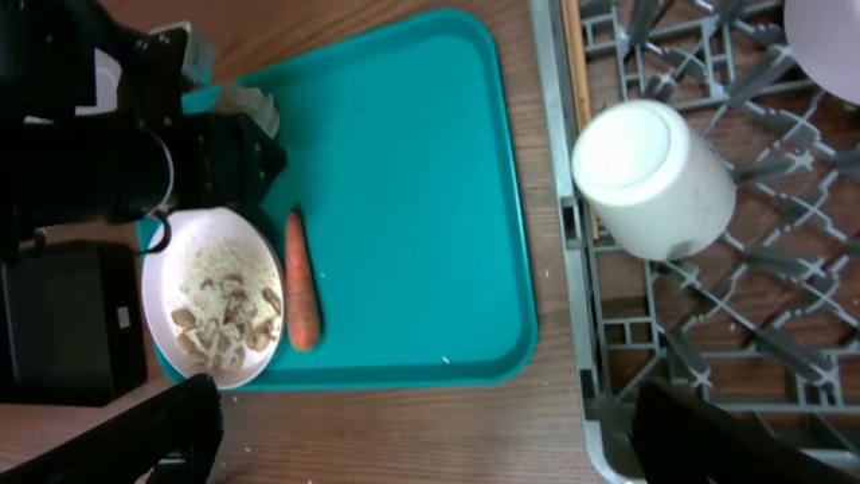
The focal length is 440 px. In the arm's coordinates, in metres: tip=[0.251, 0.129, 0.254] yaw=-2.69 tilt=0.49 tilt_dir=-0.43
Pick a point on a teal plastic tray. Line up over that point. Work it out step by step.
Teal plastic tray: pixel (398, 176)
Where the gripper would land: (535, 266)
Gap right in the picture ≈ -0.118 m
Gap up in the picture ≈ 0.074 m
Picture right, in the arm's axes = (cos(yaw), sin(yaw)) = (cos(-2.69), sin(-2.69)) = (-0.900, -0.436)
Picture up, in the arm's axes = (-sin(yaw), cos(yaw)) = (0.436, -0.900)
Move = gap right × picture right + gap up × picture up = -0.118 × (-0.900, -0.436) + 0.074 × (0.436, -0.900) = (0.138, -0.015) m
Goal = tip + move = (0.251, 0.129) + (0.138, -0.015) = (0.389, 0.114) m
Distance to move = √(0.138² + (-0.015)²) = 0.139 m
Lined up to begin with (within 0.02 m)? 0.139 ≥ 0.02, so no
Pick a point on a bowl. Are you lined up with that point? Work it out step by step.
Bowl: pixel (217, 264)
Where the gripper would land: (535, 266)
Gap right in the picture ≈ -0.313 m
Gap up in the picture ≈ -0.010 m
Picture right, in the arm's axes = (cos(yaw), sin(yaw)) = (cos(-2.69), sin(-2.69)) = (-0.900, -0.436)
Picture up, in the arm's axes = (-sin(yaw), cos(yaw)) = (0.436, -0.900)
Move = gap right × picture right + gap up × picture up = -0.313 × (-0.900, -0.436) + (-0.010) × (0.436, -0.900) = (0.277, 0.145) m
Goal = tip + move = (0.251, 0.129) + (0.277, 0.145) = (0.528, 0.274) m
Distance to move = √(0.277² + 0.145²) = 0.313 m
Lined up (within 0.02 m)? 0.313 ≥ 0.02, so no
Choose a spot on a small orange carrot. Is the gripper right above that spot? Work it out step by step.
Small orange carrot: pixel (303, 317)
Where the gripper would land: (535, 266)
Gap right in the picture ≈ -0.201 m
Gap up in the picture ≈ -0.052 m
Picture right, in the arm's axes = (cos(yaw), sin(yaw)) = (cos(-2.69), sin(-2.69)) = (-0.900, -0.436)
Picture up, in the arm's axes = (-sin(yaw), cos(yaw)) = (0.436, -0.900)
Move = gap right × picture right + gap up × picture up = -0.201 × (-0.900, -0.436) + (-0.052) × (0.436, -0.900) = (0.158, 0.134) m
Goal = tip + move = (0.251, 0.129) + (0.158, 0.134) = (0.409, 0.263) m
Distance to move = √(0.158² + 0.134²) = 0.207 m
Lined up (within 0.02 m)? 0.207 ≥ 0.02, so no
